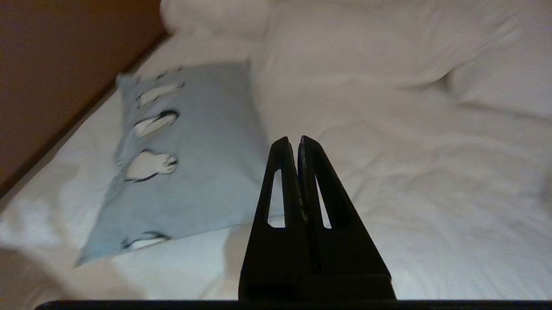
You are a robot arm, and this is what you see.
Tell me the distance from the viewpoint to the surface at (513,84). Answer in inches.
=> 30.7
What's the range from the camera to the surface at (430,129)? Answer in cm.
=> 77.7
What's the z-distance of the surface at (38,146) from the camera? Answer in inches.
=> 56.4
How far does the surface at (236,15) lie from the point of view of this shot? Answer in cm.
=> 107.8
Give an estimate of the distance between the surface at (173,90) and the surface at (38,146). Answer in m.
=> 1.286
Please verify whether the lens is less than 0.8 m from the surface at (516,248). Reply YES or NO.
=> YES
